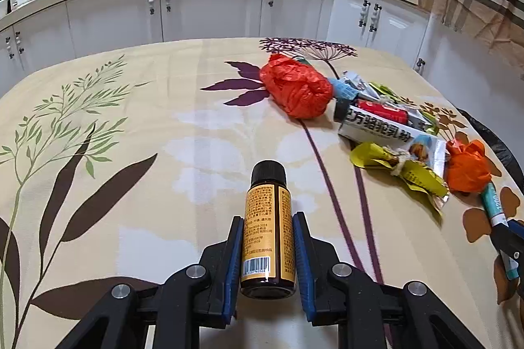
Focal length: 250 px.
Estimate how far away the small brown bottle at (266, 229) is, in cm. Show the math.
True span ≈ 2.2 cm
Edge pixels: (243, 228), (293, 231)
Span in the image = √((293 − 243)² + (231 − 228)²) = 50 px
Depth = focal length × true span ÷ span in the image = 250 × 2.2 ÷ 50 = 11.0 cm
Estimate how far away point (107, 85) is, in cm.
25.7
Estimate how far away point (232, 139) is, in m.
0.197
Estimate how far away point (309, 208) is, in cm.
15.5
